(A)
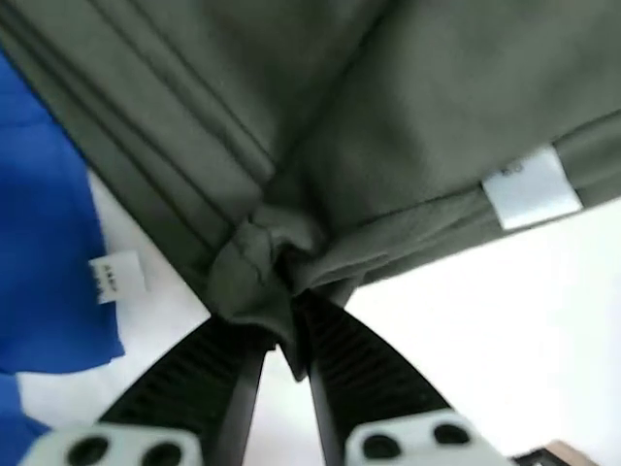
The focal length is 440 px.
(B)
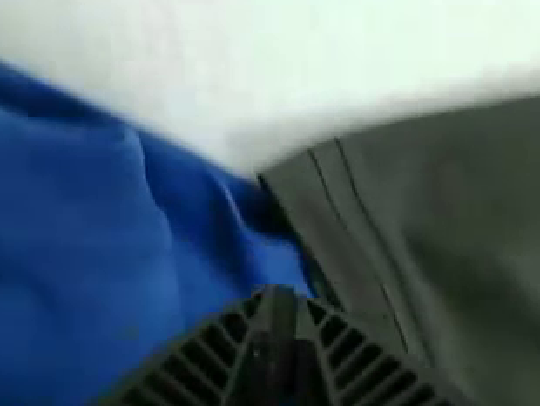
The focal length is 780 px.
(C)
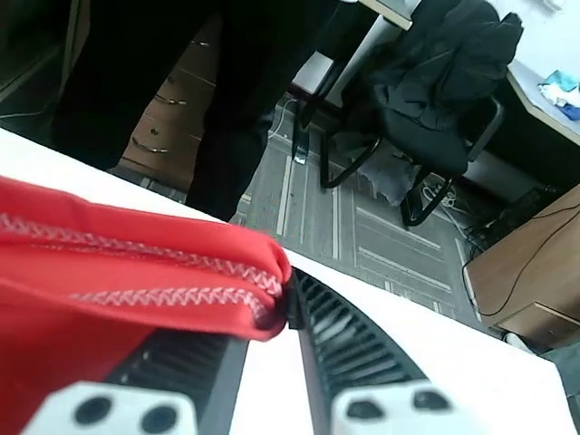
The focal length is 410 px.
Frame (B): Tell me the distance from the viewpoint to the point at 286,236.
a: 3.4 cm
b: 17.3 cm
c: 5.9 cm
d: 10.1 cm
b: 17.3 cm
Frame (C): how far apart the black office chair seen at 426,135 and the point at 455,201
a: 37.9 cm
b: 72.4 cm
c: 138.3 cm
b: 72.4 cm
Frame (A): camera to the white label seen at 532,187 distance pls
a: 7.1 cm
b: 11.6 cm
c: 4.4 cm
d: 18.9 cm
b: 11.6 cm
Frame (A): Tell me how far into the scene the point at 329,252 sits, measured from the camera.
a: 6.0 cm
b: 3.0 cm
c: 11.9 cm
c: 11.9 cm
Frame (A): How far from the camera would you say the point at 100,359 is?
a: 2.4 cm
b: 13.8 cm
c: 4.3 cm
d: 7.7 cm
b: 13.8 cm
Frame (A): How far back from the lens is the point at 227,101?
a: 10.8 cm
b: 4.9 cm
a: 10.8 cm
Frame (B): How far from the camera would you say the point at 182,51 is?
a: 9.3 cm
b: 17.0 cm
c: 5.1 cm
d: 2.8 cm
b: 17.0 cm
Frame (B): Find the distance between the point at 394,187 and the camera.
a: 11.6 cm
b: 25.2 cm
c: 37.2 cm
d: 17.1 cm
d: 17.1 cm
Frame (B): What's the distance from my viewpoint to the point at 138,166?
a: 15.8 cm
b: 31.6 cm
a: 15.8 cm
